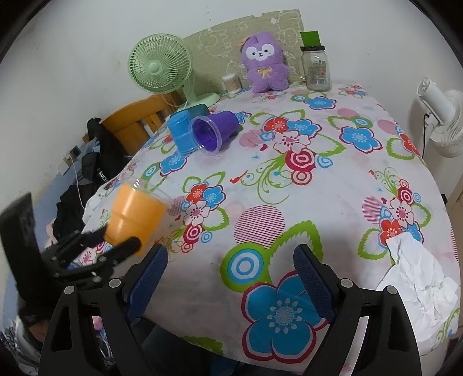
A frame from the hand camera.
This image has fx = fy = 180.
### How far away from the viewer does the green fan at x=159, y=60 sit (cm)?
37.5 cm.

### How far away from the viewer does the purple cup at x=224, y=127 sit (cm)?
30.7 cm.

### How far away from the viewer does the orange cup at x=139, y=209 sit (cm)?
16.8 cm.

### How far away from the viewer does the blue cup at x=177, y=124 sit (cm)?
32.2 cm.

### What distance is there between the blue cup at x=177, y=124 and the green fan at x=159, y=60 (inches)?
11.1 in.

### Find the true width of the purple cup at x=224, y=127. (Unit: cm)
9.4 cm.

